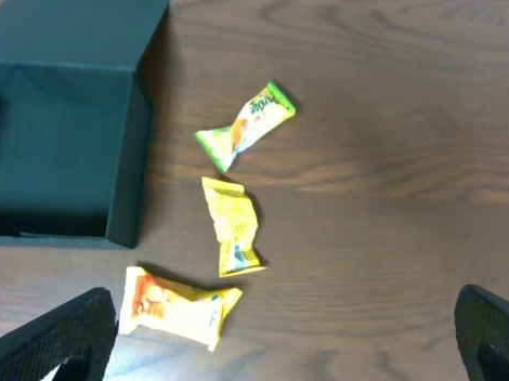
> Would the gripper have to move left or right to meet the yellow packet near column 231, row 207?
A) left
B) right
A
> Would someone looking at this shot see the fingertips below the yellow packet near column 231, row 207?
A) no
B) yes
B
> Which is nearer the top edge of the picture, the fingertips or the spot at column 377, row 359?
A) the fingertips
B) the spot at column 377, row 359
A
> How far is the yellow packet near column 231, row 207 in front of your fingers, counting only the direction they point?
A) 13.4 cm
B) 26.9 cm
B
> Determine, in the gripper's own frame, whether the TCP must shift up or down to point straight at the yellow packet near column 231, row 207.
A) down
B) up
A
